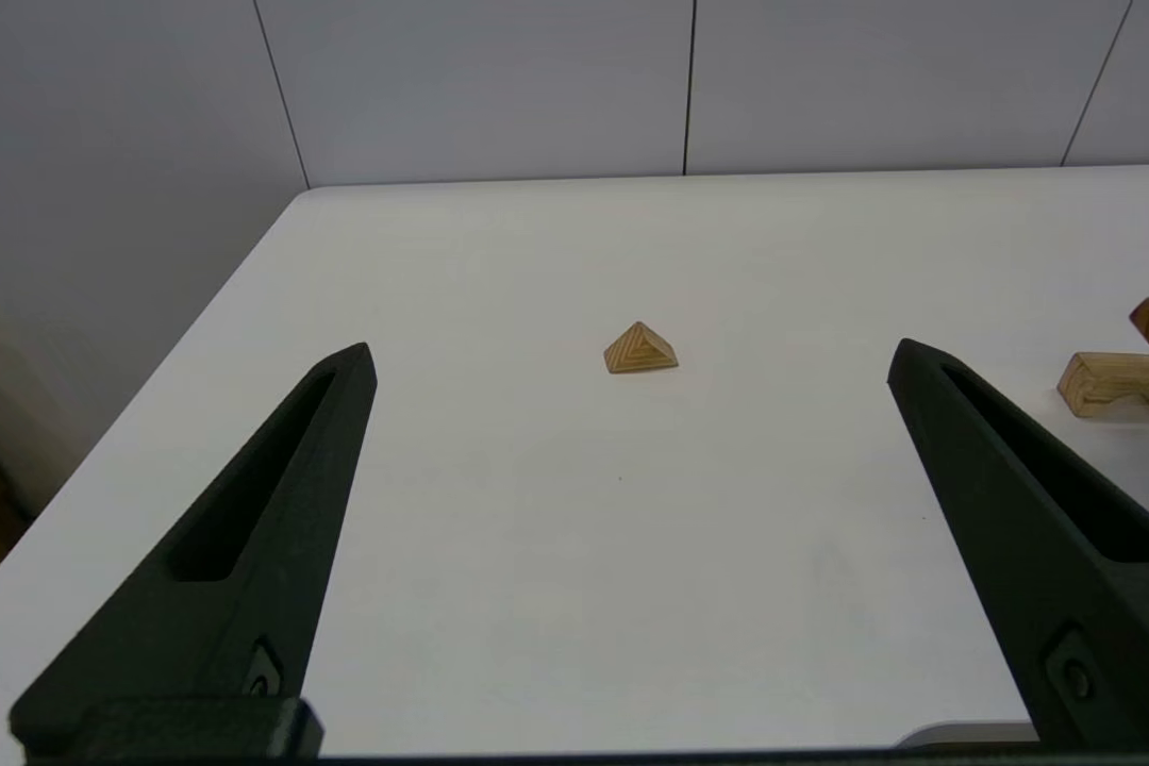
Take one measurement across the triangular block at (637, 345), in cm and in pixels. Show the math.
True size ≈ 4.2 cm
Endpoints: (605, 350), (667, 342)
Size in pixels = √((667 - 605)² + (350 - 342)²) = 63 px
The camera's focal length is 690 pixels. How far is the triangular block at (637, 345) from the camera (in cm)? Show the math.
Depth = focal length · true size / size in pixels = 690 · 4.2 / 63 = 46.0 cm
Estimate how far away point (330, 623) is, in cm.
32.1
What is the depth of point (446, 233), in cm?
62.3
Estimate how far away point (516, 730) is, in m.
0.282
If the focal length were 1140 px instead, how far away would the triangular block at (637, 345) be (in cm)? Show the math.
Depth = focal length · true size / size in pixels = 1140 · 4.2 / 63 = 76.0 cm
